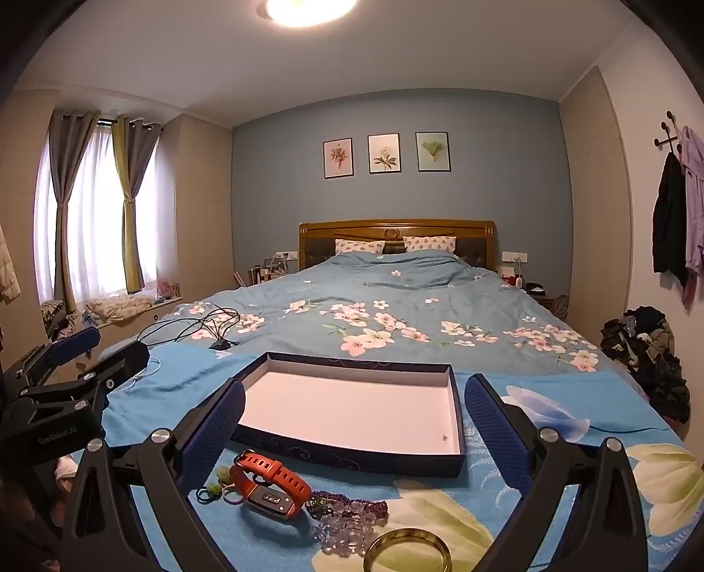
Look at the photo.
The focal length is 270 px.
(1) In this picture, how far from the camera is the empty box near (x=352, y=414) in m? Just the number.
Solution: 0.32
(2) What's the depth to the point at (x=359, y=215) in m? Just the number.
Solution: 2.42
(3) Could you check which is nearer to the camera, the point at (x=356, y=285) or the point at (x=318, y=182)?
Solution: point at (x=356, y=285)
